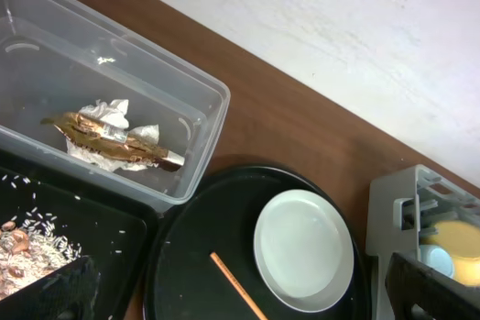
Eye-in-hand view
When the shallow black tray at (192, 299) is moved to the white tissue at (109, 114), does it go right or left in the photo? left
Find the shallow black tray at (192, 299) in the image. Is the gold-brown wrapper at (94, 136) to the right or left of it? left
Seen from the wrist camera, is moving the white tissue at (109, 114) toward the wooden chopstick at (214, 257) a move to the right or to the left? right
With an aperture of 0.018 m, is the gripper too narrow for the gold-brown wrapper at (94, 136)? Return a boolean. true
